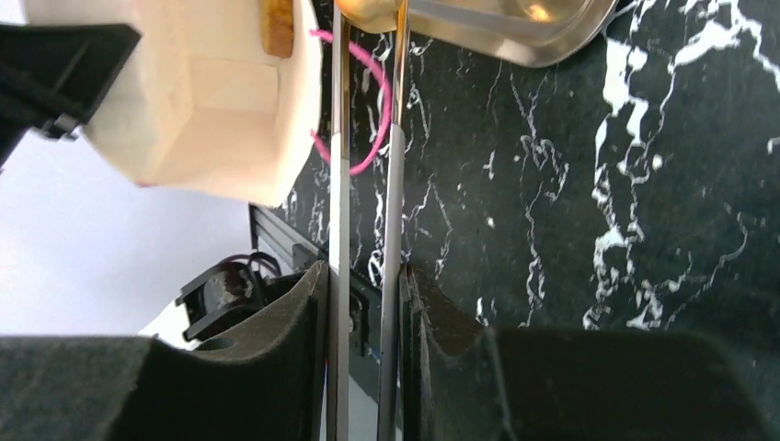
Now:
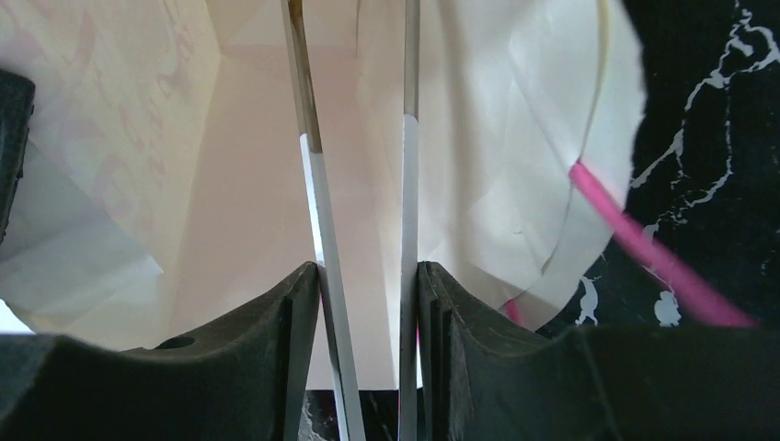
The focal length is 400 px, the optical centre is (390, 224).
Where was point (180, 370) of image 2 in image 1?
on the gripper
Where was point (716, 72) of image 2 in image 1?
[409, 103]
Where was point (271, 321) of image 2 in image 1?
on the gripper
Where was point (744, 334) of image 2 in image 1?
on the gripper
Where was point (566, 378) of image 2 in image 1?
on the gripper
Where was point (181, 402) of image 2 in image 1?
on the gripper
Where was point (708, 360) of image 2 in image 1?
on the gripper
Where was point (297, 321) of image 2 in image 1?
on the gripper
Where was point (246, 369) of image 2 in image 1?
on the gripper
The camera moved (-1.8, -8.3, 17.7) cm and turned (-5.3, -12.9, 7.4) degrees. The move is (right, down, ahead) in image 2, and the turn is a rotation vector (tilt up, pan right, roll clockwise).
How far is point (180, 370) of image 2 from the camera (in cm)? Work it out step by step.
In image 1: it moves with the camera, so can't triangulate
Estimated depth ≈ 4.9 cm
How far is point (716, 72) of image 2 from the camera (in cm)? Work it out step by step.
In image 1: (409, 103)
Lens distortion: small
Corrected for the turn = (409, 103) rotated by (5.3, 12.9, -7.4) degrees = (484, 49)
Disparity in x = 484 - 716 = -232 px
Pixels from centre = 484 - 390 = 94 px
Depth = (focal length × move right - pixels from centre × move ahead) / disparity = (400 × (-1.8) - 94 × 17.7) / (-232) = (-720 - 1663.8) / (-232) = -2383.8 / (-232) = 10.3 cm
